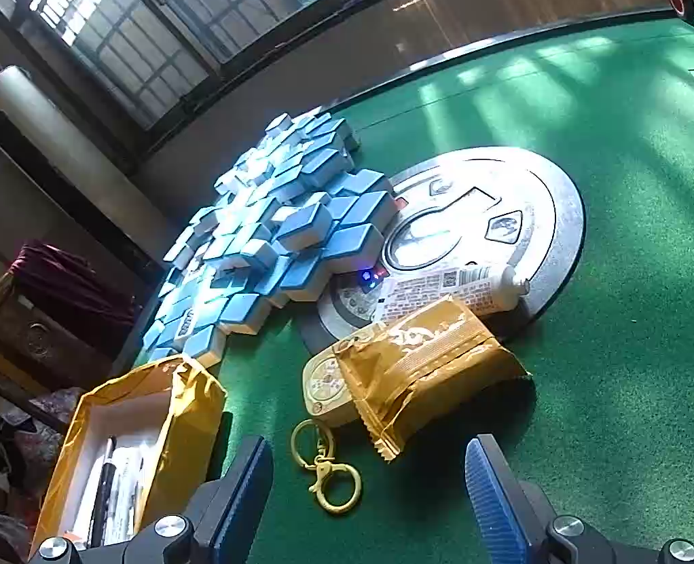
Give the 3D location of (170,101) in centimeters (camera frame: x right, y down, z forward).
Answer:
(-85.8, -90.6, 178.2)

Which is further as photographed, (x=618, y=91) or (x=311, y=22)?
(x=311, y=22)

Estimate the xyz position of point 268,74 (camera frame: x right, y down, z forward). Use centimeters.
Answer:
(-28.7, -76.7, 137.9)

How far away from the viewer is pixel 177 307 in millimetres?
451

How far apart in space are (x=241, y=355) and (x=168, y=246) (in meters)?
1.739

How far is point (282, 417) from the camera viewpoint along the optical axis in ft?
0.876

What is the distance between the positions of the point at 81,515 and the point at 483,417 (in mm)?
408

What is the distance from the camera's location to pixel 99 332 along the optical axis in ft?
3.515

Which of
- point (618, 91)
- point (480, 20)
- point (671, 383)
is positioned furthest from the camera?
point (480, 20)

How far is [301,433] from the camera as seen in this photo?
24.9cm

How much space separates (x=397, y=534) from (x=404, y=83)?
614mm

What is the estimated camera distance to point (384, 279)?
29.5cm

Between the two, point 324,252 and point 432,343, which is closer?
point 432,343

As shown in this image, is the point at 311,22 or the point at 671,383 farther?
the point at 311,22

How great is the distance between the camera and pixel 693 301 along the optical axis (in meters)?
0.156

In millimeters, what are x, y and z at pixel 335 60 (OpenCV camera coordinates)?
(-46, -760, 1280)

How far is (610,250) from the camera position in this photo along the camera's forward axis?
0.206m

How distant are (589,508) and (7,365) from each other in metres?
2.102

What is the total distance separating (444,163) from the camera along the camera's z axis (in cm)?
36.5

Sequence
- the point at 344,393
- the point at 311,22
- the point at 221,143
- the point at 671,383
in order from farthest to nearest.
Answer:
the point at 221,143 → the point at 311,22 → the point at 344,393 → the point at 671,383

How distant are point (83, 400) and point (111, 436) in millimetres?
56

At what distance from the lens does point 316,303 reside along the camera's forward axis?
1.079ft

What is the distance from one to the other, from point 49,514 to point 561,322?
48.4 centimetres
